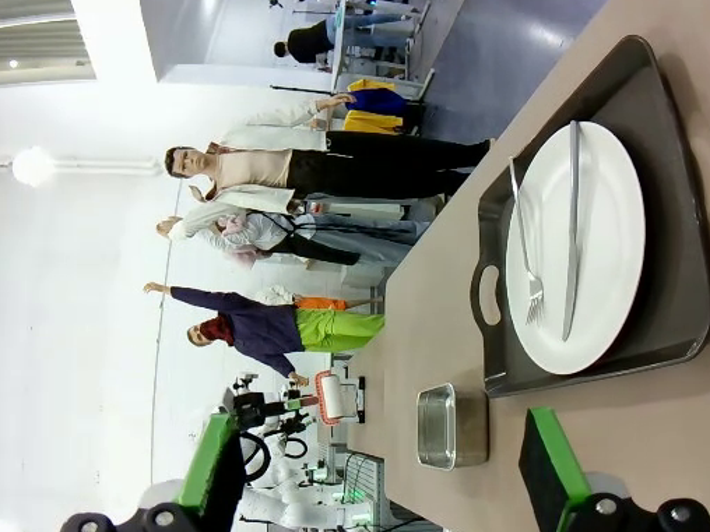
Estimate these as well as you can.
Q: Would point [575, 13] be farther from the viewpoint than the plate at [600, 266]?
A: Yes.
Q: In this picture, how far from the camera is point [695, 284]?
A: 0.32 meters.
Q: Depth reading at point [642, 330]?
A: 0.38 meters.
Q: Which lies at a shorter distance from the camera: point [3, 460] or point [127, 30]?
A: Point [127, 30].
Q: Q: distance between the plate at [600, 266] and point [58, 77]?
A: 5.30 meters.
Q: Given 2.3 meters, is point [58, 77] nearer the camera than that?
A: No.
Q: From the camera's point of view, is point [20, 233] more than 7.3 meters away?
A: No.
